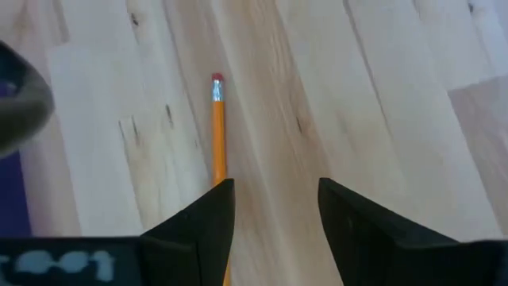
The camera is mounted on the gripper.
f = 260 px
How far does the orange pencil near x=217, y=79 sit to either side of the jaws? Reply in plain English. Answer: The side offset from the fingertips to the orange pencil near x=217, y=79 works out to 4cm left.
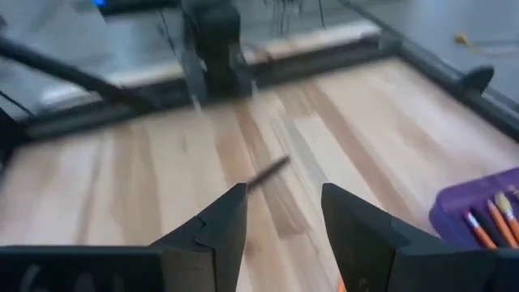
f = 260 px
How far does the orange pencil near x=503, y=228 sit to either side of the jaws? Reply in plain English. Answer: The side offset from the fingertips to the orange pencil near x=503, y=228 works out to 25cm right.
